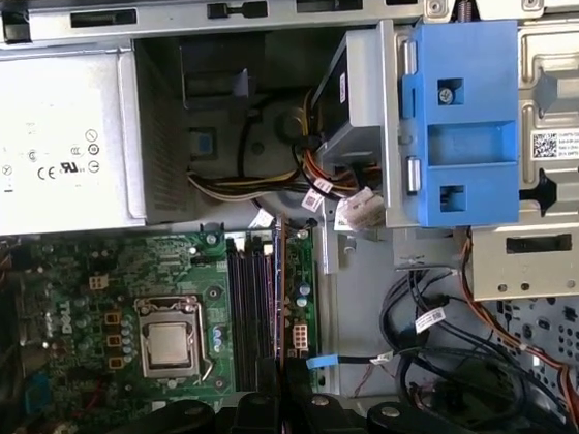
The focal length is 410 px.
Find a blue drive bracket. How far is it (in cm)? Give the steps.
Position in the image: (460, 95)
Edge pixels: (460, 23), (460, 224)
Span in the image = 224 - 23 = 201 px
True span ~ 8.1 cm
Depth = focal length * true span / span in the image = 410 * 8.1 / 201 = 16.5 cm
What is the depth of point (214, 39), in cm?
17.2
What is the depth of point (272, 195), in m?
0.331
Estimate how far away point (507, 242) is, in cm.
17.7
